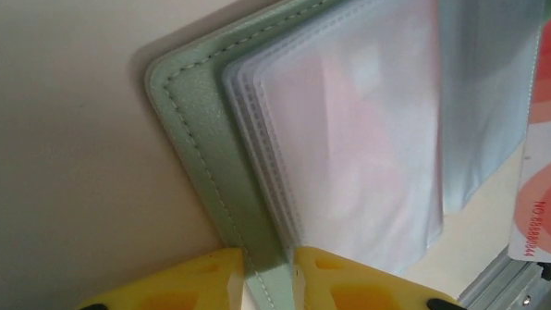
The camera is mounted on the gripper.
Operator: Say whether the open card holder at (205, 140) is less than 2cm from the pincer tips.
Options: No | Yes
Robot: No
